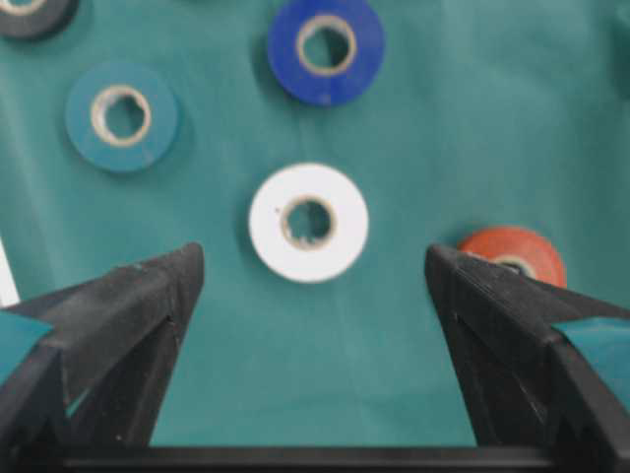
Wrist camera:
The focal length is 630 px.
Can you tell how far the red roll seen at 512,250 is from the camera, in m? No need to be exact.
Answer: Estimated at 0.41 m.
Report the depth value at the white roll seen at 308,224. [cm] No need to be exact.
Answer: Maybe 43 cm.
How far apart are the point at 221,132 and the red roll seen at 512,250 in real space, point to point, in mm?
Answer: Around 209 mm.
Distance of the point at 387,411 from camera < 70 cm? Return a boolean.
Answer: True
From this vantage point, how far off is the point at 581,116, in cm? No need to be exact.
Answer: Maybe 43 cm.
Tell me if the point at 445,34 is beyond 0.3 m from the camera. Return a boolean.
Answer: True
